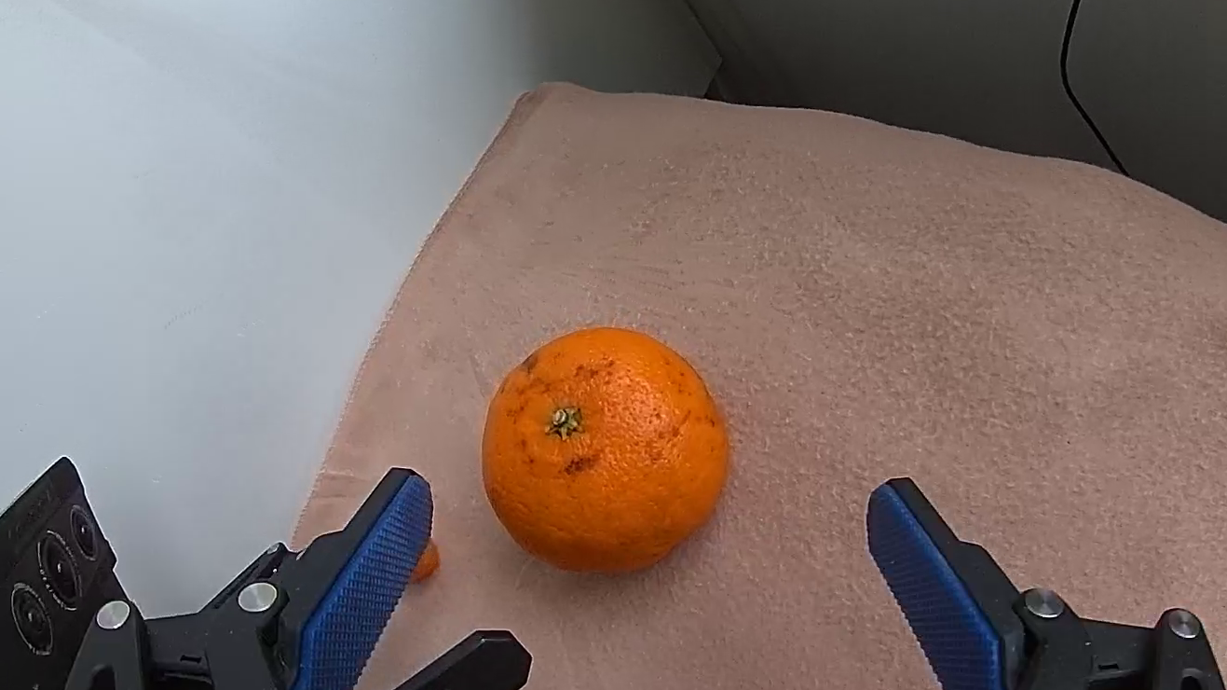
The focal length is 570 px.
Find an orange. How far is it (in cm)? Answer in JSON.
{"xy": [606, 441], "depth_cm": 14.1}
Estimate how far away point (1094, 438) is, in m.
0.11
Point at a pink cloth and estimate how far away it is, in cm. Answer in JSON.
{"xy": [1129, 394], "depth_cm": 11.1}
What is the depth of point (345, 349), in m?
0.27
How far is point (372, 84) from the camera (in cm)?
23.6
